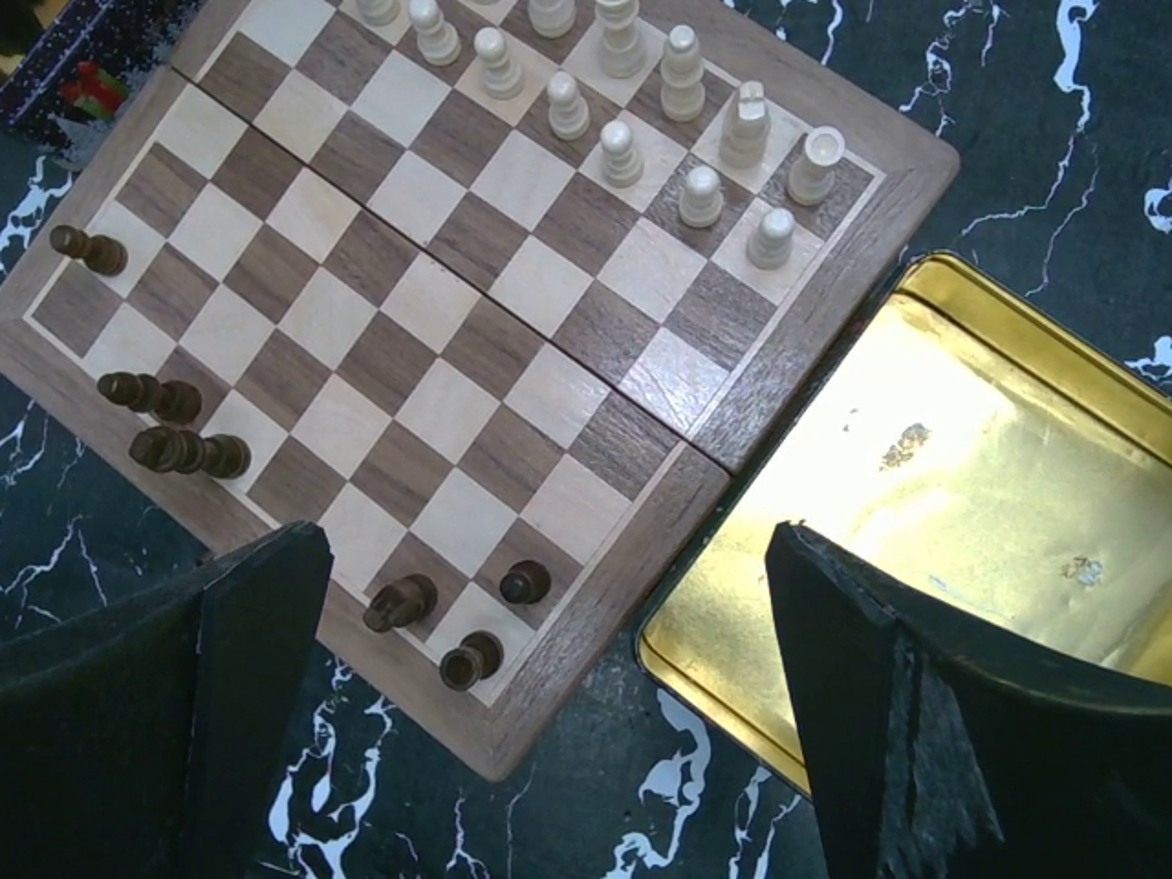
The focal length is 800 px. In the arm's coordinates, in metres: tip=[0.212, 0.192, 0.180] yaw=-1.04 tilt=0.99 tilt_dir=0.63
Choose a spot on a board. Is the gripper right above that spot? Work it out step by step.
Board: pixel (438, 438)
Going straight down, the gripper lands at: (619, 536)
Error right in the image: about -0.067 m
Error up in the image: about 0.037 m
Image right, in the arm's axes = (cos(yaw), sin(yaw)) = (cos(-1.04), sin(-1.04)) = (0.506, -0.862)
Image up, in the arm's axes = (-sin(yaw), cos(yaw)) = (0.862, 0.506)
Move = error right * image right + error up * image up = -0.067 * (0.506, -0.862) + 0.037 * (0.862, 0.506) = (-0.002, 0.076) m
New position = tip + move = (0.212, 0.192) + (-0.002, 0.076) = (0.210, 0.268) m
Length of the move = sqrt((-0.002)^2 + 0.076^2) = 0.076 m
Lined up (within 0.02 m)? 0.076 >= 0.02, so no
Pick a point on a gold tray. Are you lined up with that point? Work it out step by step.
Gold tray: pixel (984, 456)
Going straight down, the gripper lands at: (619, 536)
Error right in the image: about 0.135 m
Error up in the image: about 0.027 m
Image right, in the arm's axes = (cos(yaw), sin(yaw)) = (cos(-1.04), sin(-1.04)) = (0.506, -0.862)
Image up, in the arm's axes = (-sin(yaw), cos(yaw)) = (0.862, 0.506)
Move = error right * image right + error up * image up = 0.135 * (0.506, -0.862) + 0.027 * (0.862, 0.506) = (0.092, -0.103) m
New position = tip + move = (0.212, 0.192) + (0.092, -0.103) = (0.304, 0.089) m
Length of the move = sqrt(0.092^2 + (-0.103)^2) = 0.138 m
Lined up (within 0.02 m)? 0.138 >= 0.02, so no
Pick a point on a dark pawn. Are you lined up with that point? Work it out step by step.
Dark pawn: pixel (99, 251)
Going straight down, the gripper lands at: (619, 536)
Error right in the image: about -0.203 m
Error up in the image: about 0.113 m
Image right, in the arm's axes = (cos(yaw), sin(yaw)) = (cos(-1.04), sin(-1.04)) = (0.506, -0.862)
Image up, in the arm's axes = (-sin(yaw), cos(yaw)) = (0.862, 0.506)
Move = error right * image right + error up * image up = -0.203 * (0.506, -0.862) + 0.113 * (0.862, 0.506) = (-0.005, 0.232) m
New position = tip + move = (0.212, 0.192) + (-0.005, 0.232) = (0.207, 0.424) m
Length of the move = sqrt((-0.005)^2 + 0.232^2) = 0.232 m
Lined up (within 0.02 m)? 0.232 >= 0.02, so no
